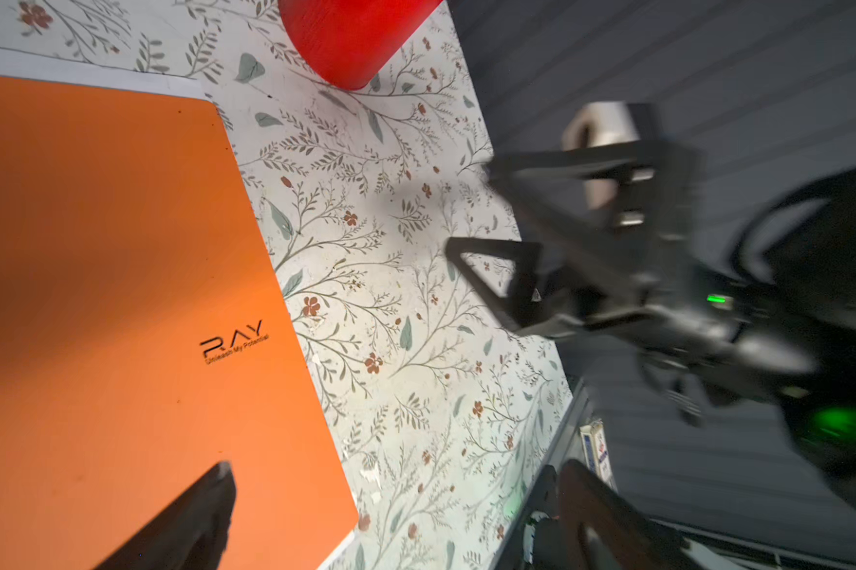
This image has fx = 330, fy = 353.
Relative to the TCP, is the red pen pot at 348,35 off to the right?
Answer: no
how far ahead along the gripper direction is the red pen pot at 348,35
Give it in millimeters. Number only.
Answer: 267
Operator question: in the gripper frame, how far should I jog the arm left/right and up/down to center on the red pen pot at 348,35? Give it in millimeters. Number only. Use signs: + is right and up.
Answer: [-35, 143]
